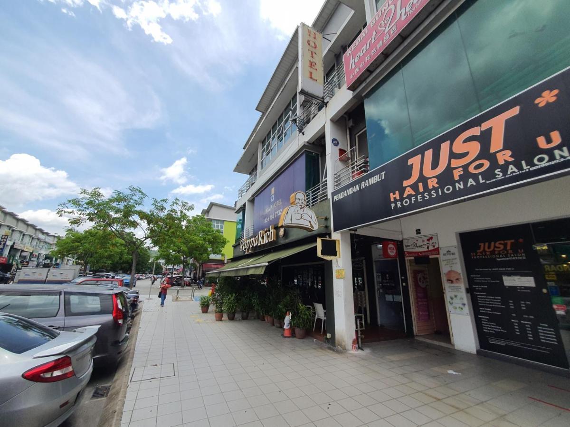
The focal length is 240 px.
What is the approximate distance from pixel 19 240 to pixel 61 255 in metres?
26.3

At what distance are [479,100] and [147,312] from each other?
1468 centimetres

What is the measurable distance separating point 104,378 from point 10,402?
10.2 ft

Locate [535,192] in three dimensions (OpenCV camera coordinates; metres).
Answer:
(5.45, -0.45, 5.14)

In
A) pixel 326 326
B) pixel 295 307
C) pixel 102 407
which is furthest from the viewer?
pixel 295 307

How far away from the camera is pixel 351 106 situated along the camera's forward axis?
25.7 ft

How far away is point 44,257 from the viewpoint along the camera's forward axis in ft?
184

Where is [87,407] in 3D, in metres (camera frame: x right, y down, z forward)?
(-3.11, 3.05, 3.71)

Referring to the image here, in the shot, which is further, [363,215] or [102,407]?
[363,215]

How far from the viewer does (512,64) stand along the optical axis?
3.87 m

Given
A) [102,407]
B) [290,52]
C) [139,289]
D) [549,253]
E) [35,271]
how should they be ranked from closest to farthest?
[102,407] < [549,253] < [290,52] < [35,271] < [139,289]

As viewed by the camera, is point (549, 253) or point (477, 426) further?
point (549, 253)

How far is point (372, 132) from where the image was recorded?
21.0 ft

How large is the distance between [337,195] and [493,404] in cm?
520

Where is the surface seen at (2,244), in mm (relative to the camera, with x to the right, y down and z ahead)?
(-38826, 4278, 32469)

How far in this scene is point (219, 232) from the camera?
35.5 m

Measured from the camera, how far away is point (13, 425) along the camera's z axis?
2283 millimetres

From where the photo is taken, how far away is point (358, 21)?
8773 mm

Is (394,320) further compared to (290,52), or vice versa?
(290,52)

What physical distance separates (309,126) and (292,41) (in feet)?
18.5

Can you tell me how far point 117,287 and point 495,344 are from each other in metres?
10.2

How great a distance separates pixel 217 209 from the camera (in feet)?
148

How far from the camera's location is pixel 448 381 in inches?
177
